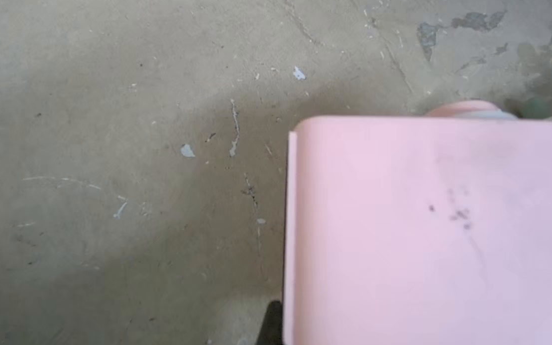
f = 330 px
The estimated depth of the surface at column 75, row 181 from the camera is 15.7 centimeters.
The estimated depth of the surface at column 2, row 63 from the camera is 17.6 centimeters.
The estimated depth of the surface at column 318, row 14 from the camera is 19.7 centimeters.
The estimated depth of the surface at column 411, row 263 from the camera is 6.9 centimeters.
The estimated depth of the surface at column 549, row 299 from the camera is 6.5 centimeters.
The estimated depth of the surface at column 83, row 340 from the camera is 13.7 centimeters.
